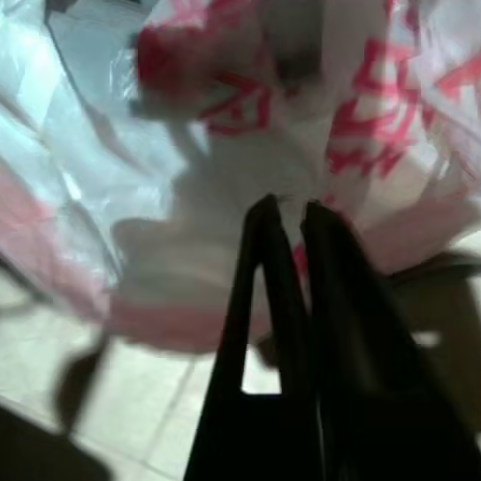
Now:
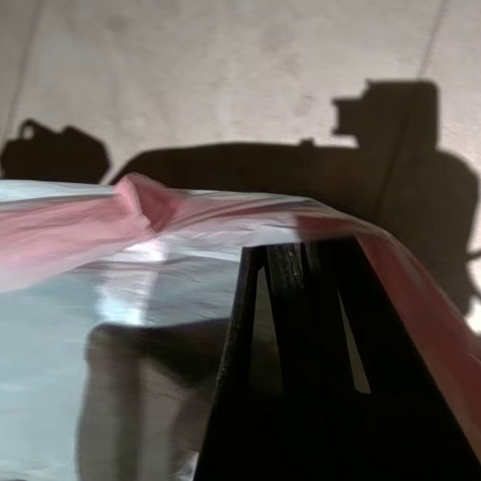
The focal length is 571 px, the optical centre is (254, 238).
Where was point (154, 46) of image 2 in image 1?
out of view
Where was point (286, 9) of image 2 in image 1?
out of view
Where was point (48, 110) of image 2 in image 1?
out of view
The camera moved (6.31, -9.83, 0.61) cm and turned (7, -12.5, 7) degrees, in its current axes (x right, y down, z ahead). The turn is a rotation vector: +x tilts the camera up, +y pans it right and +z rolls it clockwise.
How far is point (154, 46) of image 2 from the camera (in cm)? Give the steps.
Same point in image 1: out of view, so can't triangulate
Depth by eye ≈ 41.8 cm
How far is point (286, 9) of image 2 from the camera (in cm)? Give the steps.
Same point in image 1: out of view, so can't triangulate
Depth by eye ≈ 39.4 cm
